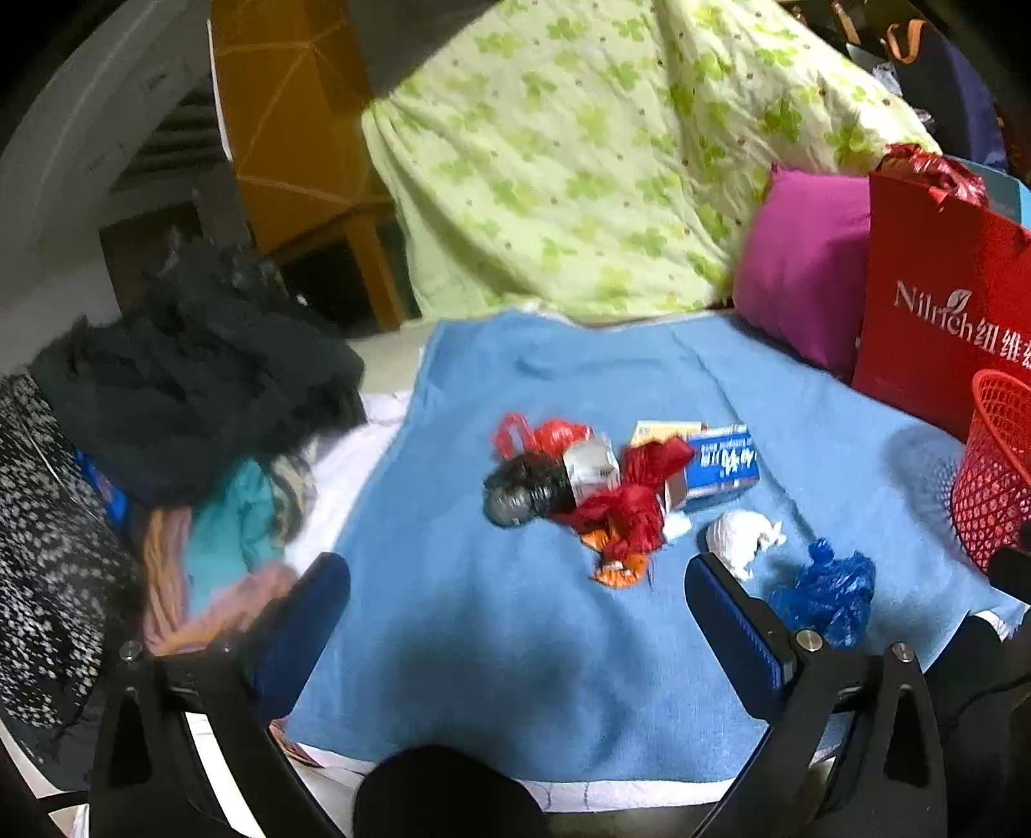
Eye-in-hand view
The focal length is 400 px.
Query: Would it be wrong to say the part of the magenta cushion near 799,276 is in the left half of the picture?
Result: Yes.
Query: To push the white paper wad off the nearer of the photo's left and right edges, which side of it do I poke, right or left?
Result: Left.
